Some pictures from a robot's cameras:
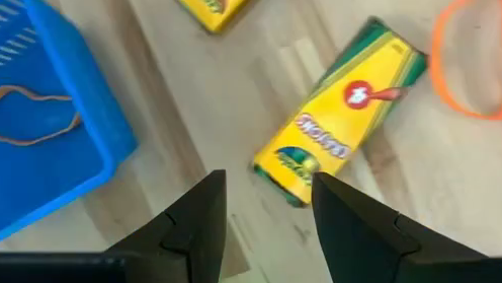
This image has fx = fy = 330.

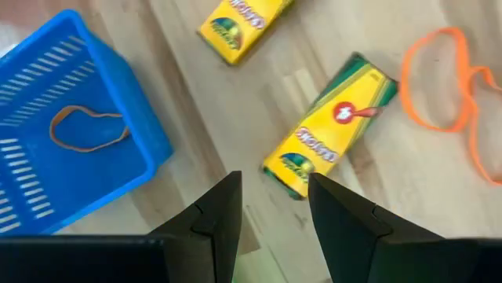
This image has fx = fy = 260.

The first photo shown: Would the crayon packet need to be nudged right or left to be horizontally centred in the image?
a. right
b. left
b
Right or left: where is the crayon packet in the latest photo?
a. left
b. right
b
